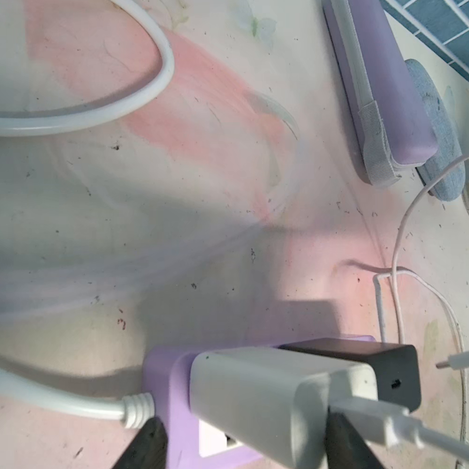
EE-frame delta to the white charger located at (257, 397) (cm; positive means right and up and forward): [0.4, 0.1, 0.7]
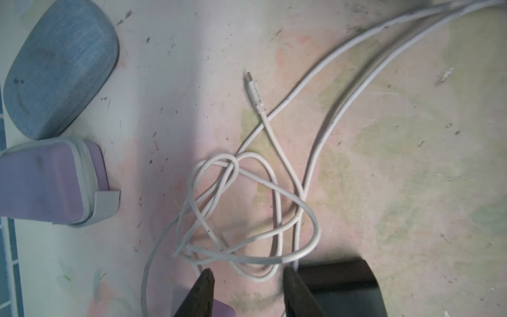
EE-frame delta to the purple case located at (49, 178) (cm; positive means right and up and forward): [-17.1, 1.3, 7.2]
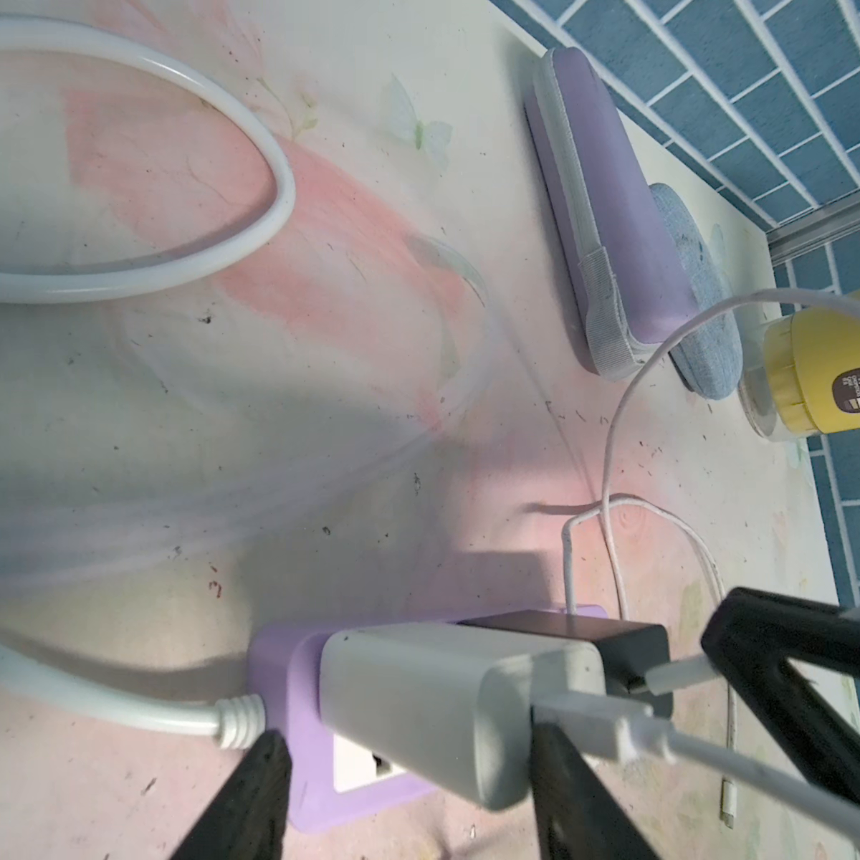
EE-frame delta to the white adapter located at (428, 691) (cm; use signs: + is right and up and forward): [0.4, 0.3, 0.6]
